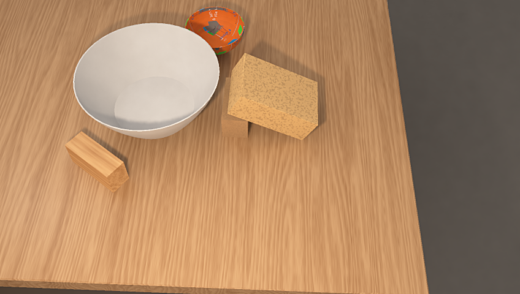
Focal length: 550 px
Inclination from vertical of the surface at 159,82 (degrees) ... 90
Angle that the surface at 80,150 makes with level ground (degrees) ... 0
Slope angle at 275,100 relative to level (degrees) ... 27
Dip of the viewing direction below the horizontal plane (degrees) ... 55
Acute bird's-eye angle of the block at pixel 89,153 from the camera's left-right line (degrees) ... 38
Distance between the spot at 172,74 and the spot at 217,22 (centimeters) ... 14
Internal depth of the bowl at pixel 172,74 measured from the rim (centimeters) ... 8
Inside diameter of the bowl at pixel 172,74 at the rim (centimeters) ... 22
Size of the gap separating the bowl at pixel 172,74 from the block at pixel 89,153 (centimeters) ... 3
